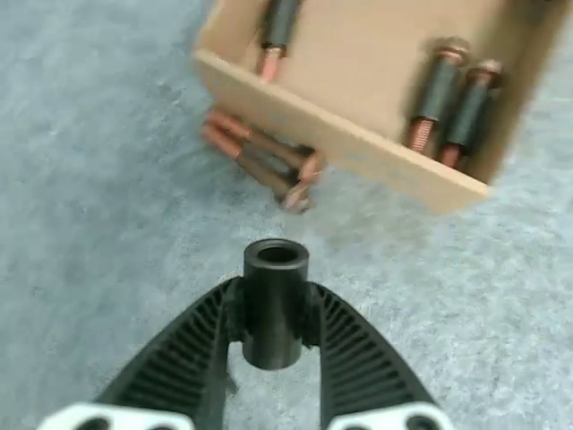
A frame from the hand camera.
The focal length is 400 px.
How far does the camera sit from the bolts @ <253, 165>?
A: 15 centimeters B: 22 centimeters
B
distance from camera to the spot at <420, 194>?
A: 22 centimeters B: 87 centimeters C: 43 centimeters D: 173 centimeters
A
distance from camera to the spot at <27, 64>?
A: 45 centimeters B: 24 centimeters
B
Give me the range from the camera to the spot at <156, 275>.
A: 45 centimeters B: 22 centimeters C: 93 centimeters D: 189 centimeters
B
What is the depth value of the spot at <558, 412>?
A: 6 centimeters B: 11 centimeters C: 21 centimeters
C
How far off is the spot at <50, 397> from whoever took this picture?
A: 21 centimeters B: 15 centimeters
A
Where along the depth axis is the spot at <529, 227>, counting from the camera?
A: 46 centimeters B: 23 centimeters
B
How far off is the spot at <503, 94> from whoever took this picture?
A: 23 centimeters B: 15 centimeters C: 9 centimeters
A
